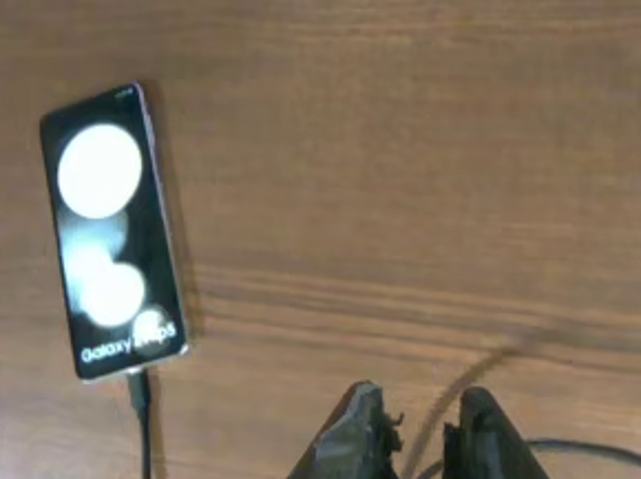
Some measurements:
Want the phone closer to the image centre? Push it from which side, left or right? left
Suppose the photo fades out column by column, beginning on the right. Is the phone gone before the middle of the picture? no
